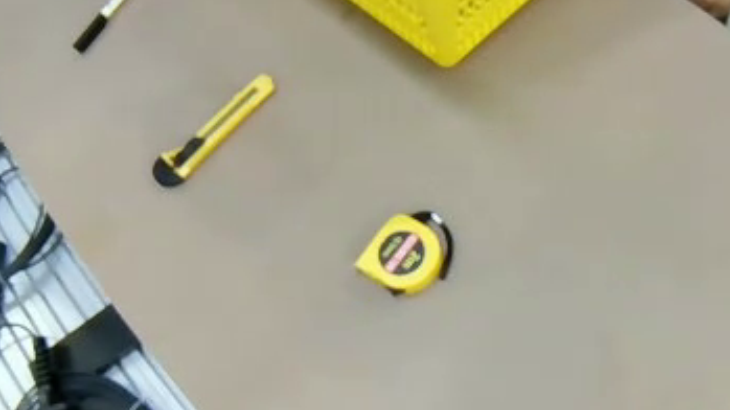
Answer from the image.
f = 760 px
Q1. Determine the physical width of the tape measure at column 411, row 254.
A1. 0.073 m

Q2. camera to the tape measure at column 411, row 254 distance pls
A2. 0.611 m

